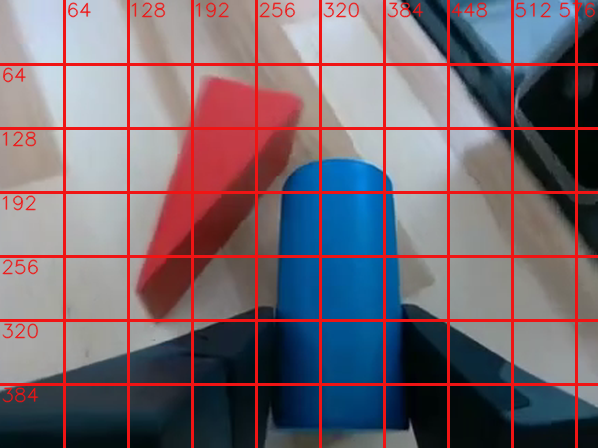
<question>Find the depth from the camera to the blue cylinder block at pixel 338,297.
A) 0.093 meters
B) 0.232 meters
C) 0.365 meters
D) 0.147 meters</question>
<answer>A)</answer>
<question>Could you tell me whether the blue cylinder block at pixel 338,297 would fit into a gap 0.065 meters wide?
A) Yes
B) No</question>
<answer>A)</answer>
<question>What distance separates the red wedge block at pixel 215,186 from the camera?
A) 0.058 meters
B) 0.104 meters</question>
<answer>B)</answer>
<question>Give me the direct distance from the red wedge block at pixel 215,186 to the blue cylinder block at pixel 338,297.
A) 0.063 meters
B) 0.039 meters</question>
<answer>B)</answer>
